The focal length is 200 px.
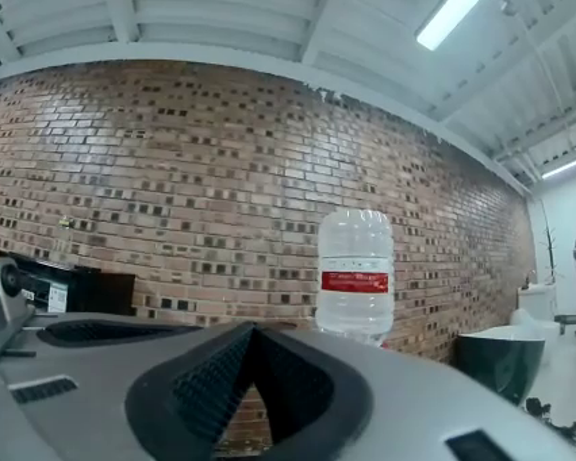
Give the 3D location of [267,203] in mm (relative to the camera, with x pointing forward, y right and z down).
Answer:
(1011, -103, -136)

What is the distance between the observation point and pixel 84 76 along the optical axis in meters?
0.754

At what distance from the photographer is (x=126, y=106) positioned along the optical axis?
84.0cm

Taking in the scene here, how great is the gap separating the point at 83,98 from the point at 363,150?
1900 millimetres

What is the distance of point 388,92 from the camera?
1782mm

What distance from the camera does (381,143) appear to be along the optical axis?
4.623 feet

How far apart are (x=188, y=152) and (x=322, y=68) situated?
148.7 cm

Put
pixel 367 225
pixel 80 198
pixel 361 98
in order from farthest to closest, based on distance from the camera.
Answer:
pixel 361 98 → pixel 80 198 → pixel 367 225

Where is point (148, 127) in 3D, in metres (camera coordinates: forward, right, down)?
(0.868, -0.745, -0.564)

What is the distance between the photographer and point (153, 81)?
0.923m

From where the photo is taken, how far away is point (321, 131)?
1.232m

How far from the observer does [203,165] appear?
935mm

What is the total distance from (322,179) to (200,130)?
734 mm

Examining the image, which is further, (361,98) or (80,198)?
(361,98)

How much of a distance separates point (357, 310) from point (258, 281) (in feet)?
1.652

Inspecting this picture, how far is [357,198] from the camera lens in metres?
1.214

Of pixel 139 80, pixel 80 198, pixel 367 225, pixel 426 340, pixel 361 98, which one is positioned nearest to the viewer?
pixel 367 225

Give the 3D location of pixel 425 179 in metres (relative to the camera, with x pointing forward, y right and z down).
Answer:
(1.511, 1.116, -0.395)

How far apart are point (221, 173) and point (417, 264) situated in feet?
4.420

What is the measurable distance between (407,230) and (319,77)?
4.226 feet

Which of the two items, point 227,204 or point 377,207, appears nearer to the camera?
point 227,204

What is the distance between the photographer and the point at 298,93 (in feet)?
4.107
